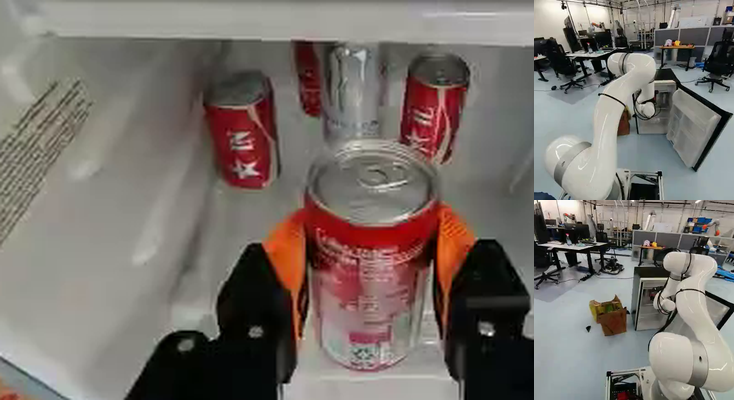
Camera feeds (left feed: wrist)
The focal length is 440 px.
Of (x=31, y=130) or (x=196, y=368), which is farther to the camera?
(x=31, y=130)

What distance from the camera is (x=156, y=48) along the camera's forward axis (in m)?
0.308

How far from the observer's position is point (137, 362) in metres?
0.325

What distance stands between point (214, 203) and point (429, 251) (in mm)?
284

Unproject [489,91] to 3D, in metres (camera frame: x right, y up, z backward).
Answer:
(0.259, 0.126, -0.464)

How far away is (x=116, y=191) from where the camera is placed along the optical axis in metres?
0.276

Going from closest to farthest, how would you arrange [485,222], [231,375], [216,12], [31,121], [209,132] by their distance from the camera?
[231,375] → [216,12] → [31,121] → [209,132] → [485,222]

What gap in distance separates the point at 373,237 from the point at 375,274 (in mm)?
19

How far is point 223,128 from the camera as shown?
375 millimetres

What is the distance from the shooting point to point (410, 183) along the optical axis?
169 millimetres

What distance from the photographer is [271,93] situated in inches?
14.70

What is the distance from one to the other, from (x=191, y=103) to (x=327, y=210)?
23.9 centimetres

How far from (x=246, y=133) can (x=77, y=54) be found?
16.4cm

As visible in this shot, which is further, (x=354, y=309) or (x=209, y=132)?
(x=209, y=132)

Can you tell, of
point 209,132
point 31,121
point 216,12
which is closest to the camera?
point 216,12

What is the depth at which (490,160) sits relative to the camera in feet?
1.751

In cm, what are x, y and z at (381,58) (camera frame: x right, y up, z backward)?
(10.0, 12.5, -36.7)

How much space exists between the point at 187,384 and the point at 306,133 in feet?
1.363

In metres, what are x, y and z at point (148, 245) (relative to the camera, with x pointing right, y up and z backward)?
(-0.075, -0.029, -0.323)

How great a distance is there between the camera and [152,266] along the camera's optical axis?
331 millimetres

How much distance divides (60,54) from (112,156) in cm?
6.7

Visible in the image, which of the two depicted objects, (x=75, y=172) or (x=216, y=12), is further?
(x=75, y=172)

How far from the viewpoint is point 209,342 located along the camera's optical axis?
139 mm
